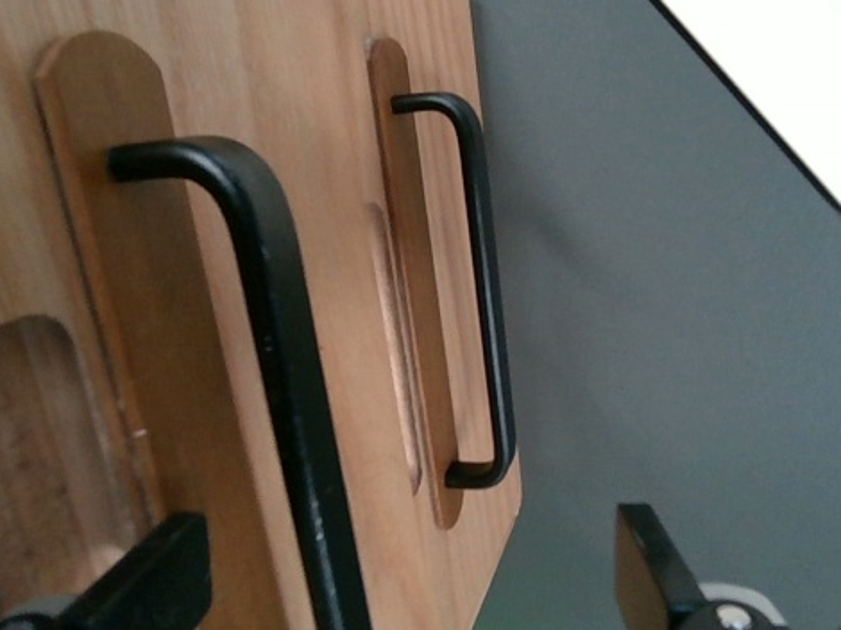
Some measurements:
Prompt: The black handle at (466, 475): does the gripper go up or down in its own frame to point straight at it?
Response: Down

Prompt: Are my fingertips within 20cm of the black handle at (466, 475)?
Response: Yes

